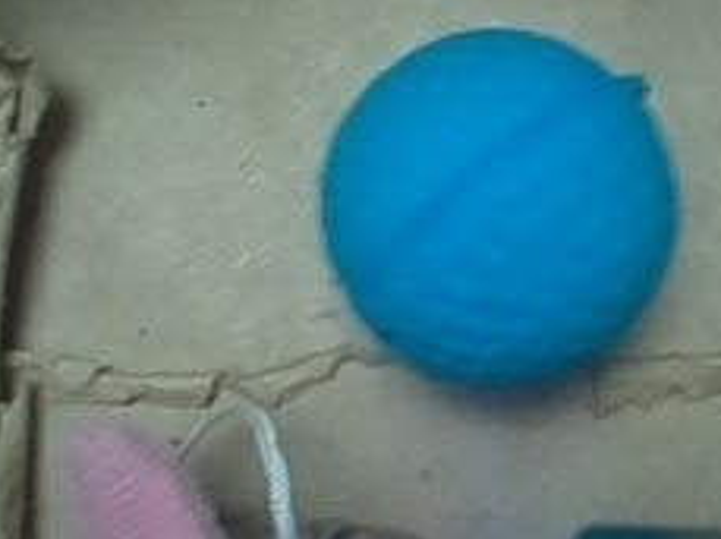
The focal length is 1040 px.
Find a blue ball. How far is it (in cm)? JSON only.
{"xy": [502, 203], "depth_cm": 11.1}
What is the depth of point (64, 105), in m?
0.139
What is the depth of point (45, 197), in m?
0.137
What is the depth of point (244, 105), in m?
0.139
